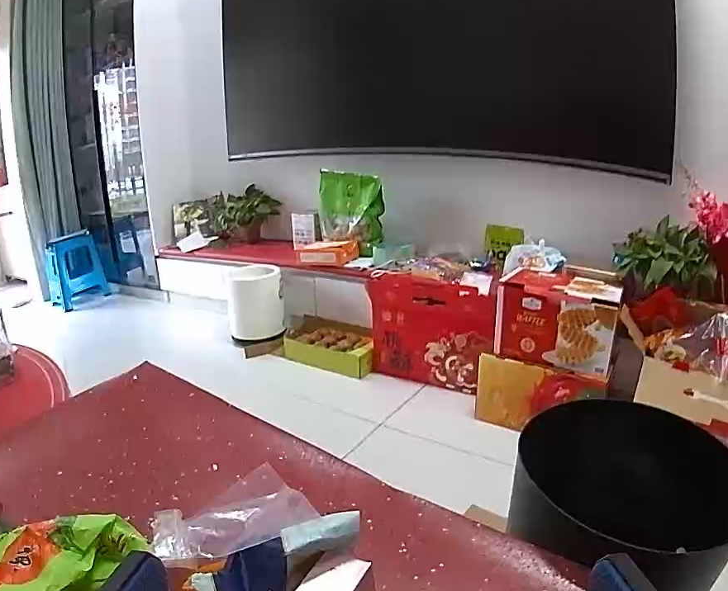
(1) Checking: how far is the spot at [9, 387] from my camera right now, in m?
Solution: about 0.864 m
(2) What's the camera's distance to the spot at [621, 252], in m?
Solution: about 1.457 m
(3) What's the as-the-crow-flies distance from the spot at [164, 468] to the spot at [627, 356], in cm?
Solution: about 128.8 cm
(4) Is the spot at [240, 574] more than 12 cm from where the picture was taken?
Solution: yes
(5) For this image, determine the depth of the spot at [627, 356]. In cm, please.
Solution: about 131.4 cm
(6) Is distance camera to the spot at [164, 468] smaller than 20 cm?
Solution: no
